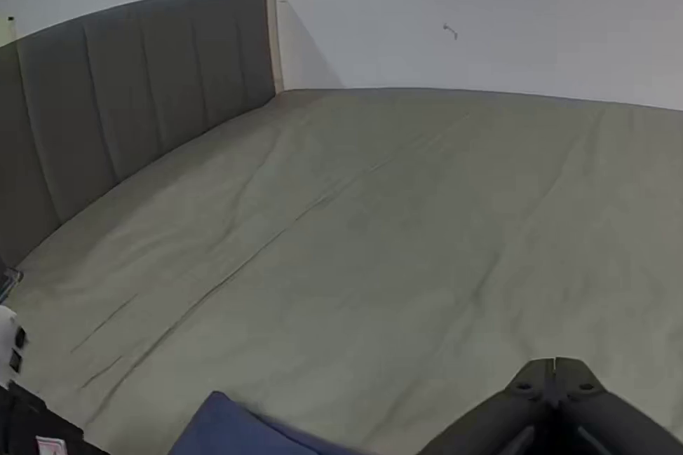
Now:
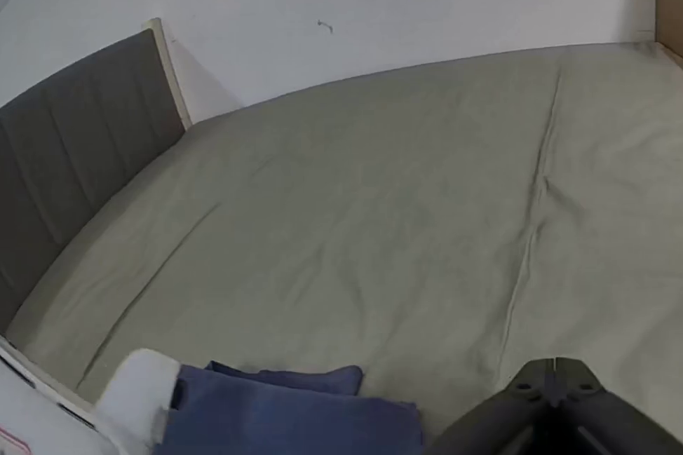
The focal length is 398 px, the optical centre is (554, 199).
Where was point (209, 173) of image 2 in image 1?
[310, 152]
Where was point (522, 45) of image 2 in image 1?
[641, 101]
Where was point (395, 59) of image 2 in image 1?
[513, 82]
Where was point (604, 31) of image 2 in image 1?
out of view
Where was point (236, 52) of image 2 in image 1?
[349, 30]
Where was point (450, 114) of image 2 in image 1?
[588, 163]
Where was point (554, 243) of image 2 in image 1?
out of view
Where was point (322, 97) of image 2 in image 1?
[436, 102]
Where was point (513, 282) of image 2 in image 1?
out of view
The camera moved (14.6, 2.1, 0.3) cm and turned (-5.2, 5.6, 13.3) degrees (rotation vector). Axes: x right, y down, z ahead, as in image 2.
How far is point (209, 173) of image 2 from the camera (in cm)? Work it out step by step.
Same point in image 1: (310, 152)
Lens distortion: too large to triangulate
Estimated depth: about 56.5 cm
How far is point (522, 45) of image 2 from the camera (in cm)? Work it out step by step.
Same point in image 1: (641, 101)
Lens distortion: too large to triangulate
Estimated depth: about 104.9 cm
